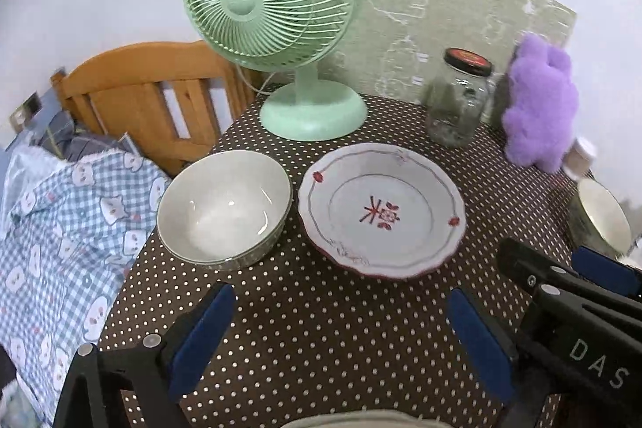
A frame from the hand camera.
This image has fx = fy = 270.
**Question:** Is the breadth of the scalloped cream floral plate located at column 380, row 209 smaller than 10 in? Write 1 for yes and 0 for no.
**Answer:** 1

